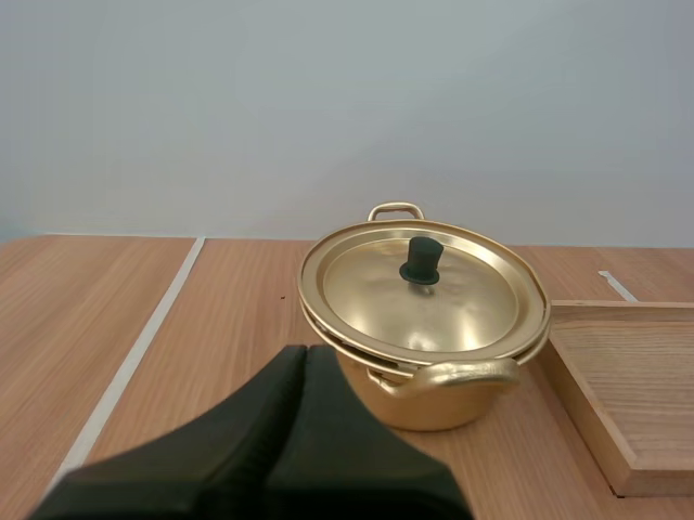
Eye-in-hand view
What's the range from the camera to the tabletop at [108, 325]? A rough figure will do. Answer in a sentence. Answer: The camera sees the tabletop at [108, 325] at a depth of 35cm.
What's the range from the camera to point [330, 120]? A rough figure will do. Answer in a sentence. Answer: The camera sees point [330, 120] at a depth of 43cm.
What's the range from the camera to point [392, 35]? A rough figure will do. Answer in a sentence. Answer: The camera sees point [392, 35] at a depth of 39cm.
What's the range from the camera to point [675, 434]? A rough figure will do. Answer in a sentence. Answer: The camera sees point [675, 434] at a depth of 27cm.
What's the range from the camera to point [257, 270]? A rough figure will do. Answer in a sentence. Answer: The camera sees point [257, 270] at a depth of 43cm.
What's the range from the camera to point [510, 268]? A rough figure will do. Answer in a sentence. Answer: The camera sees point [510, 268] at a depth of 31cm.
